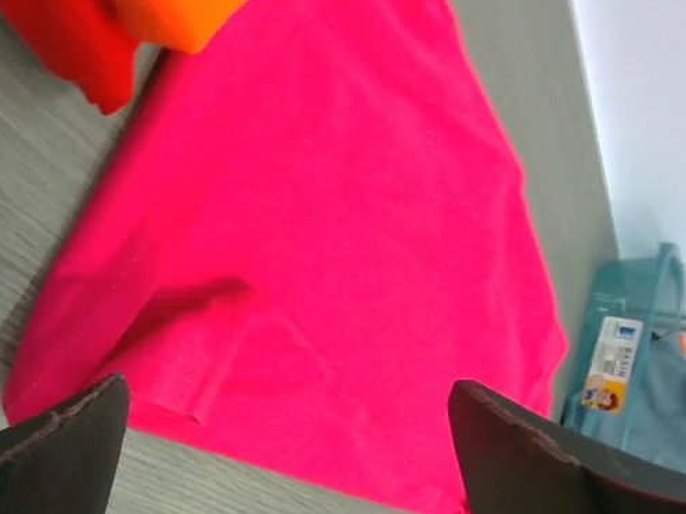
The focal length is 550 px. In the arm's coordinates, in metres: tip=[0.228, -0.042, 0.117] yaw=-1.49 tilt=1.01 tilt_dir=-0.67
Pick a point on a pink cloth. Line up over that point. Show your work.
Pink cloth: at (302, 250)
Going straight down, the gripper lands at: (105, 329)
Offset right in the image ≈ 0.121 m
Offset up in the image ≈ 0.024 m
Image right, in the arm's axes = (cos(yaw), sin(yaw)) = (cos(-1.49), sin(-1.49)) = (0.081, -0.997)
Image up, in the arm's axes = (-sin(yaw), cos(yaw)) = (0.997, 0.081)
Move = offset right × image right + offset up × image up = 0.121 × (0.081, -0.997) + 0.024 × (0.997, 0.081) = (0.034, -0.119) m
New position = tip + move = (0.228, -0.042) + (0.034, -0.119) = (0.262, -0.161) m
Length of the move = √(0.034² + (-0.119)²) = 0.124 m
Lined up before moving (within 0.02 m)? 0.124 ≥ 0.02, so no
